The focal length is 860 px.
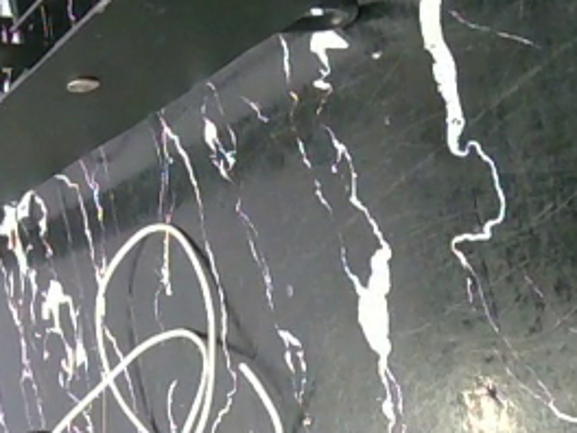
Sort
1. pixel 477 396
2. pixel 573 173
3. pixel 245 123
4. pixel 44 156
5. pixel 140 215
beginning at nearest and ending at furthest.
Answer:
pixel 573 173
pixel 477 396
pixel 245 123
pixel 44 156
pixel 140 215

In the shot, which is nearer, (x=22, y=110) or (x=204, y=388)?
(x=22, y=110)

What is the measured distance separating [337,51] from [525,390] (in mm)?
99

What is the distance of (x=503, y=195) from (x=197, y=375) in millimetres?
137

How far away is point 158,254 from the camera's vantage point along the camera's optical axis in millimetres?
302

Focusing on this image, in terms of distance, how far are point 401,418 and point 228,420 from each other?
0.255 ft

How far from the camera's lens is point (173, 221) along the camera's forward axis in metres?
0.293

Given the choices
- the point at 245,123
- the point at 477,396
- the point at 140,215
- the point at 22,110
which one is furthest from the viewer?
the point at 140,215

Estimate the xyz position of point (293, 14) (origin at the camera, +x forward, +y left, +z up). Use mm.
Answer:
(206, -1, 46)

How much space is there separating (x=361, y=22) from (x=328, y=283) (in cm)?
6.8

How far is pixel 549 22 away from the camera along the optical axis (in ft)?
0.589

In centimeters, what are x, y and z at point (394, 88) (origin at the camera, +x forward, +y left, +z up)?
(21.3, -2.6, 3.0)

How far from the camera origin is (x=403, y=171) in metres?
0.212

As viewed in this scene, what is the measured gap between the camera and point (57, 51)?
196 millimetres

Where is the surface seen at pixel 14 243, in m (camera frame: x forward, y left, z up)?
(0.395, 0.125, -0.013)

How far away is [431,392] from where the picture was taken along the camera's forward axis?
0.208 m

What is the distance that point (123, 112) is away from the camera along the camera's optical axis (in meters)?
0.253

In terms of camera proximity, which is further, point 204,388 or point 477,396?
point 204,388

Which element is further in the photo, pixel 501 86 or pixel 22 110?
pixel 22 110

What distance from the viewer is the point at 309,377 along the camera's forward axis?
0.797ft

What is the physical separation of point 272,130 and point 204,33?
0.049 meters

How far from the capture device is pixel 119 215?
0.320m
